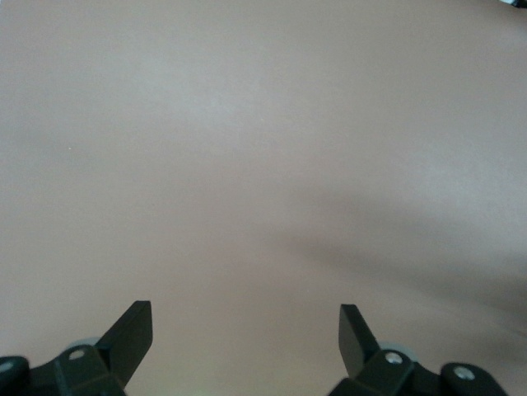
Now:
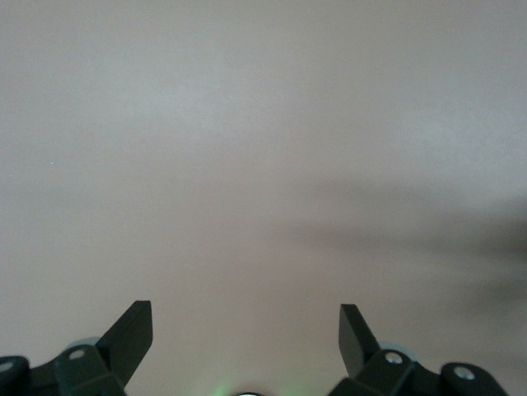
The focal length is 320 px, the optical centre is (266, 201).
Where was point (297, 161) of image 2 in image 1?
[315, 194]
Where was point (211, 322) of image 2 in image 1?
[198, 335]
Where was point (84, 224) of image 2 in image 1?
[90, 214]
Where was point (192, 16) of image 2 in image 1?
[239, 32]
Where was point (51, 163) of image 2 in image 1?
[70, 148]
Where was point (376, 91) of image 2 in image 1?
[407, 140]
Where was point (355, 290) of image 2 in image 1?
hidden
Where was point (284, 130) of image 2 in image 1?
[308, 161]
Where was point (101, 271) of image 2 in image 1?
[98, 263]
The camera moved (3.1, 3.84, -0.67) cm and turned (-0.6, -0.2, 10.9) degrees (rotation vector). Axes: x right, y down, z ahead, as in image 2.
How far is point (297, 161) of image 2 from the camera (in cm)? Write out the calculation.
Same point in image 1: (315, 194)
Lens distortion: small
Without the rotation = (315, 194) rotated by (0.6, 0.2, -10.9) degrees = (314, 181)
Parallax in y = 181 - 161 = 20 px
Pixels from centre = 181 - 201 = -20 px
Depth = (focal length × move down - pixels from centre × move ahead) / parallax = (320 × 3.84 - (-20) × (-0.67)) / 20 = (1228.8 - 13.4) / 20 = 1215.4 / 20 = 60.8 cm
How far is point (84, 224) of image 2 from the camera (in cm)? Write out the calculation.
Same point in image 1: (90, 214)
Lens distortion: small
Without the rotation = (90, 214) rotated by (0.6, 0.2, -10.9) degrees = (97, 243)
Parallax in y = 243 - 224 = 19 px
Pixels from centre = 243 - 201 = 42 px
Depth = (focal length × move down - pixels from centre × move ahead) / parallax = (320 × 3.84 - 42 × (-0.67)) / 19 = (1228.8 - (-28.14)) / 19 = 1256.94 / 19 = 66.2 cm
